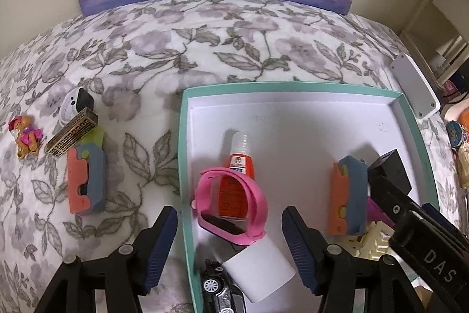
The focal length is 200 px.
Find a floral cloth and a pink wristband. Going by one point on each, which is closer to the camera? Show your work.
Floral cloth: at (136, 57), depth ≈ 23.0 cm
Pink wristband: at (219, 227), depth ≈ 14.0 cm
Compare the depths: 14.0 < 23.0
Answer: pink wristband
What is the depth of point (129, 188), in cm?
17.4
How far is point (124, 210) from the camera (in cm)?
16.7
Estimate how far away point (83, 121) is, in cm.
16.1
